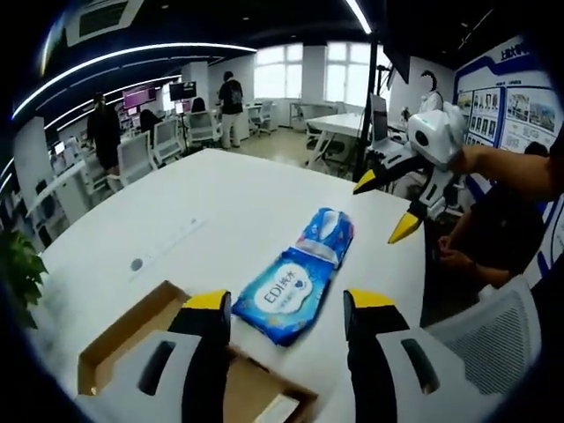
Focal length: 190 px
(1) As seen in the photo, which lies farther from the camera: point <288, 218> or point <227, 188>?
Solution: Point <227, 188>.
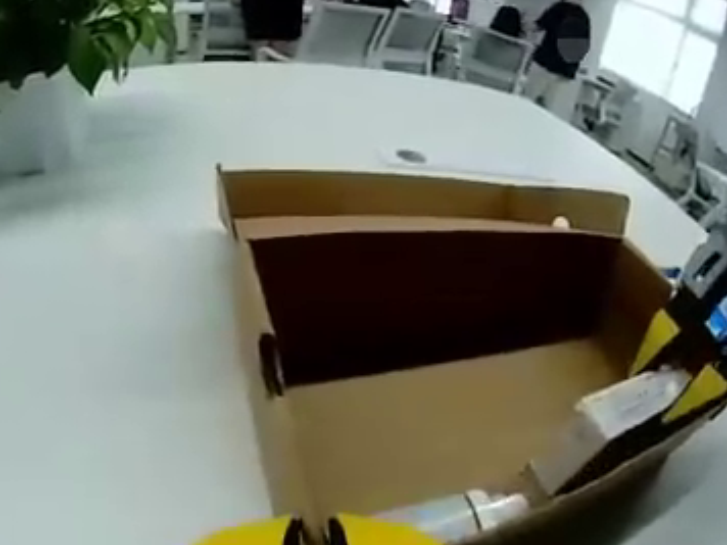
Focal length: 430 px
(2) As seen in the photo, which lies farther from the camera: point <35, 529> or point <47, 366>?
Solution: Point <47, 366>.
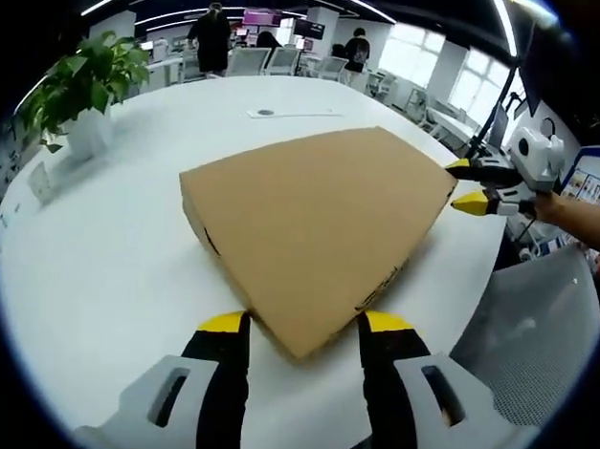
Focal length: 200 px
(3) As seen in the photo, which lies farther from the camera: point <179, 287> or point <404, 296>?
Solution: Point <404, 296>.
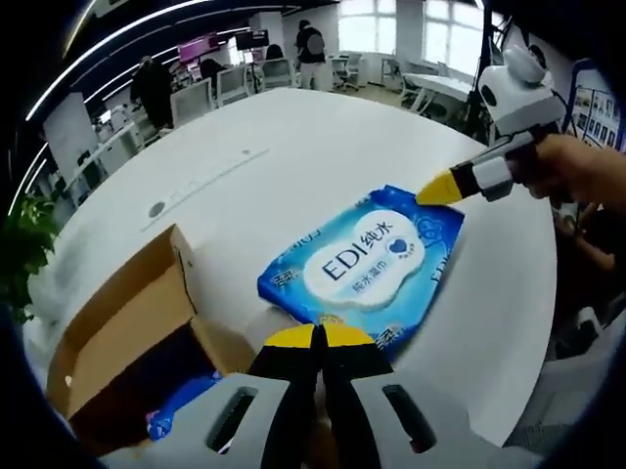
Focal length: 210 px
(4) As seen in the photo, which lies farther from the camera: point <156, 307> or point <306, 199>?
Solution: Point <306, 199>.
